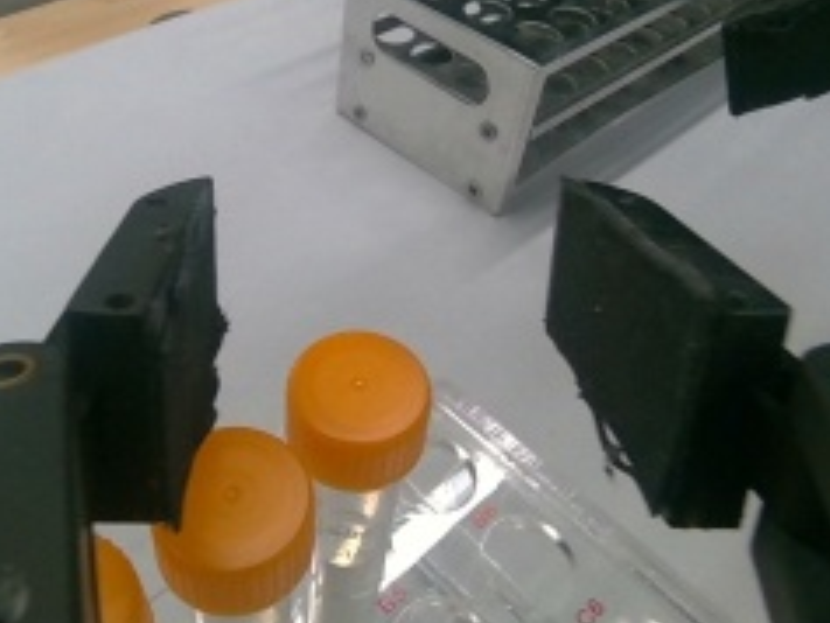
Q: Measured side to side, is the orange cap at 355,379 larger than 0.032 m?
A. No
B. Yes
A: A
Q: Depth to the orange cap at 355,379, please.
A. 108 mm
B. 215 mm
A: A
